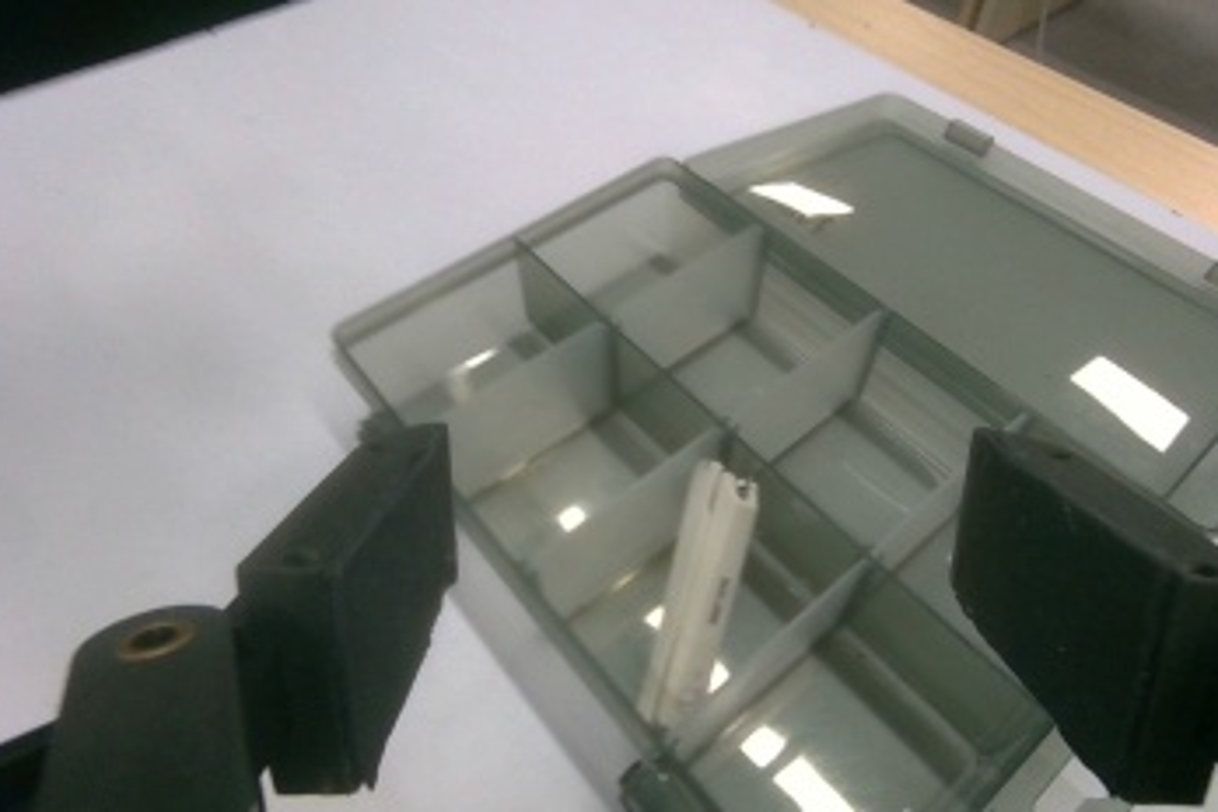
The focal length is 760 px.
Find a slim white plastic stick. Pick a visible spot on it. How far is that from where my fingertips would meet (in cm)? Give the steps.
Where the fingertips would meet: at (695, 464), depth ~ 11.2 cm
Slim white plastic stick: at (701, 586), depth ~ 18.7 cm
Forward = object depth - fingertip depth = 18.7 - 11.2 = 7.5 cm
Right of the fingertips ~ 0.7 cm
Down from the fingertips ~ 3.4 cm
Total distance = sqrt(forward**2 + right**2 + down**2) = sqrt(7.5**2 + 0.7**2 + 3.4**2) = 8.3 cm
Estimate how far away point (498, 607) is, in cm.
21.0
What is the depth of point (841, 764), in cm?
18.5
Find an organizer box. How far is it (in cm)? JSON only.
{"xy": [719, 456], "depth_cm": 20.0}
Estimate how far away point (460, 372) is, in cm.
25.7
